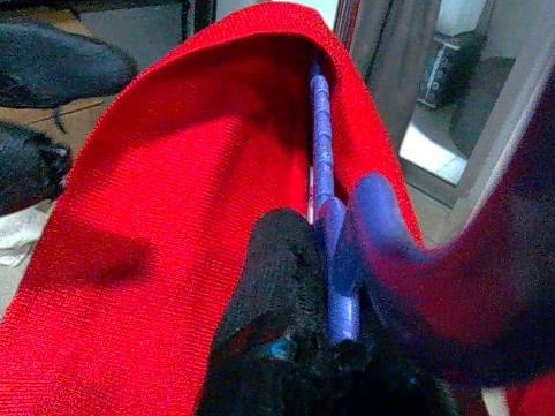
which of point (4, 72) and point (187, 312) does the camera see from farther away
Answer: point (4, 72)
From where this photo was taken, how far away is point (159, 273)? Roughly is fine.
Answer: 12 centimetres
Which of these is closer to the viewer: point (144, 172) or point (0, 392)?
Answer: point (0, 392)
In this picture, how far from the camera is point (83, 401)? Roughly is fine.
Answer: 10 centimetres
